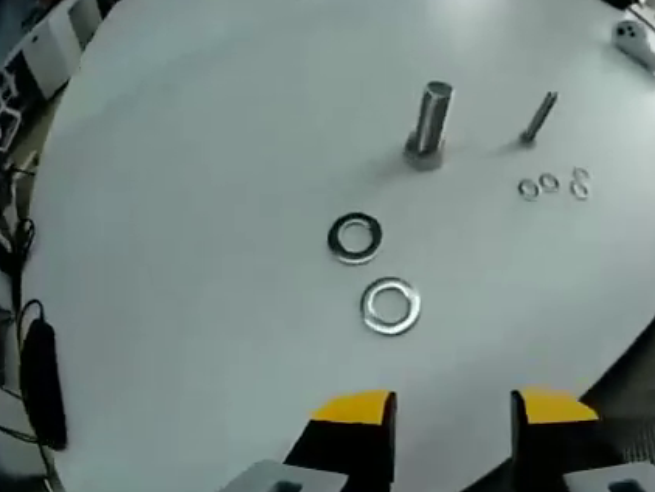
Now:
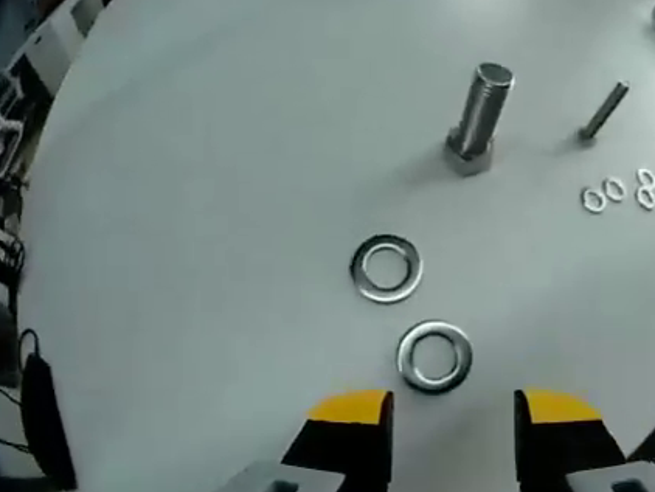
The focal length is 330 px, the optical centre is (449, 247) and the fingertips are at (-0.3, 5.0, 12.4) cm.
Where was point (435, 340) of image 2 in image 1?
[391, 292]
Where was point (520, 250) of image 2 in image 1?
[464, 228]
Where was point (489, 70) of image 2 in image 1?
[435, 87]
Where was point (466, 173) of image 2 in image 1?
[422, 168]
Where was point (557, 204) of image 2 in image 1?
[498, 194]
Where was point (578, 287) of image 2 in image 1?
[513, 260]
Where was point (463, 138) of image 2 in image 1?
[419, 141]
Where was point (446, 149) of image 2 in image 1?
[405, 150]
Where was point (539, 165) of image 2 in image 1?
[484, 162]
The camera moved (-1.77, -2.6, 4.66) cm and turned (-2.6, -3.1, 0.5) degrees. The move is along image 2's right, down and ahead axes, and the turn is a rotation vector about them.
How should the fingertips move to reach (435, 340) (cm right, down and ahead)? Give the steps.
Match in image 1: (391, 292)
Lens distortion: small
Without the rotation = (391, 292) rotated by (2.6, 3.1, -0.5) degrees = (410, 277)
Shift in y = 277 − 340 = -63 px
Pixels from centre = 277 − 247 = 30 px
Depth = (focal length × move down − pixels from centre × move ahead) ÷ shift = (330 × (-2.6) − 30 × 4.66) ÷ (-63) = (-858 − 139.8) ÷ (-63) = -997.8 ÷ (-63) = 15.8 cm
Right of the camera ≈ -0.7 cm
Down from the camera ≈ 4.6 cm
From the fingertips = (right, down, depth) − fingertips = (-0.7, 4.6, 15.8) − (-0.3, 5.0, 12.4) = (-0.4, -0.4, 3.4) cm
Between the fingers? no
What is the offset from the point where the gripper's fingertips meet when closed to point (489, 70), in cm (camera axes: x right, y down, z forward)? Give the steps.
Match in image 1: (435, 87)
Lens distortion: too large to triangulate
Depth ≈ 13.8 cm
Right of the camera ≈ 1.9 cm
Down from the camera ≈ -8.3 cm
From the fingertips = (right, down, depth) − fingertips = (1.9, -8.3, 13.8) − (-0.3, 5.0, 12.4) = (2.2, -13.3, 1.4) cm
Between the fingers? no
